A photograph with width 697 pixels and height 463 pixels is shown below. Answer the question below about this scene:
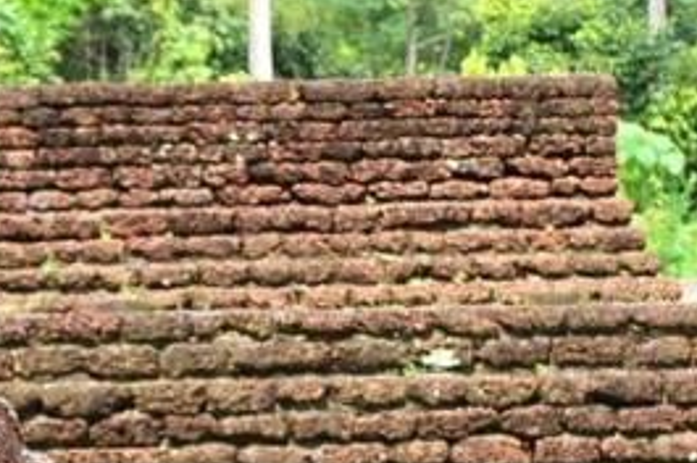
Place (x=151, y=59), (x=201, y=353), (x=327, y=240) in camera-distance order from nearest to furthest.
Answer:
(x=201, y=353), (x=327, y=240), (x=151, y=59)

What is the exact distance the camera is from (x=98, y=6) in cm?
2465

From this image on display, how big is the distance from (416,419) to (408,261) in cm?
219

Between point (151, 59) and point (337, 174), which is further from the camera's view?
point (151, 59)

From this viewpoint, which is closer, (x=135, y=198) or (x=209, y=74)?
(x=135, y=198)

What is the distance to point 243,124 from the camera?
1238cm

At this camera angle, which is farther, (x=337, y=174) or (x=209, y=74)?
(x=209, y=74)

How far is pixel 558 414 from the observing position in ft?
32.7

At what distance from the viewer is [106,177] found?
1227cm

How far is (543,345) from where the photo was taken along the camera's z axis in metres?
9.99

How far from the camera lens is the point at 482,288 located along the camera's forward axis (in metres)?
11.9

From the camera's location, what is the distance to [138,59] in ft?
86.6

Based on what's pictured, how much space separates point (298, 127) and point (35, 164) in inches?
62.7

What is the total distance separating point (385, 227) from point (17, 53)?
1151cm

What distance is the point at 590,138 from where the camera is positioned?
1254 cm

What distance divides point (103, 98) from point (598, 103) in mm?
3017

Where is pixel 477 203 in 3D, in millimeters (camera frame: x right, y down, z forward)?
(769, -164, 12295)

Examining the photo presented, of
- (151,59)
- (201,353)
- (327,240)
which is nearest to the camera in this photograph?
(201,353)

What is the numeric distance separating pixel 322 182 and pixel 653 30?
19.6 meters

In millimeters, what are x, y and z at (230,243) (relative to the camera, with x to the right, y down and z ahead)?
(-692, 70, 11997)

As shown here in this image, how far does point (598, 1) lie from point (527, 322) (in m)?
21.8

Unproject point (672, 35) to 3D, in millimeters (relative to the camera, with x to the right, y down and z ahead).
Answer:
(4721, -2853, 30227)

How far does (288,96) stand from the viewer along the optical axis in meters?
12.5
